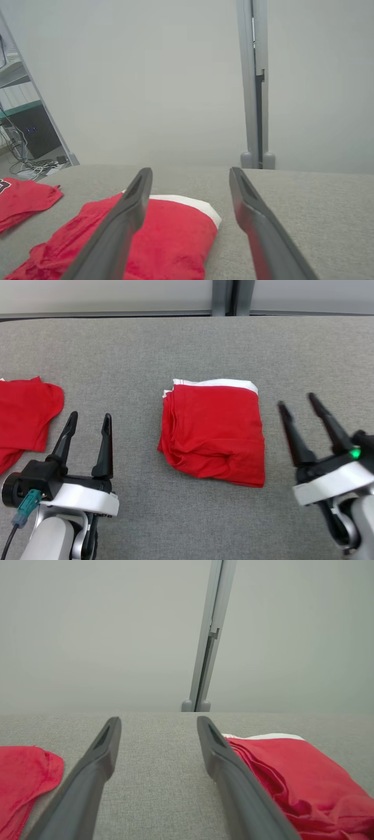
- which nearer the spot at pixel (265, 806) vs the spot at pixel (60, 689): spot at pixel (265, 806)
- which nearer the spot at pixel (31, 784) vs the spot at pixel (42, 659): spot at pixel (31, 784)
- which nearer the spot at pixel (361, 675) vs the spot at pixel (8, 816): spot at pixel (8, 816)
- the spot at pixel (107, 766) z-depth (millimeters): 73
